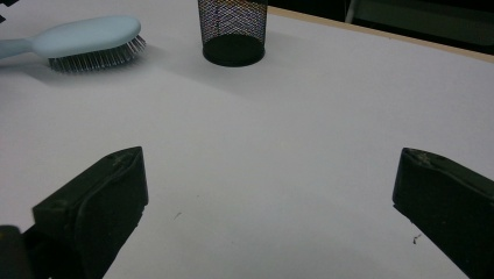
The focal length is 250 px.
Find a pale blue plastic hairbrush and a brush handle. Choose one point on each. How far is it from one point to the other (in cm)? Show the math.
Pale blue plastic hairbrush: at (94, 43), depth ≈ 27.4 cm
Brush handle: at (13, 47), depth ≈ 27.7 cm
Offset in the image plane ≈ 9.1 cm
Depth offset = 27.7 - 27.4 = 0.3 cm
Straight-line distance = √(offset in the image plane² + depth offset²) = √(9.1² + 0.3²) = 9.1 cm
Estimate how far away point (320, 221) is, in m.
0.174
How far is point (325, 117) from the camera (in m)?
0.251
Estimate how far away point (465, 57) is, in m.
0.346
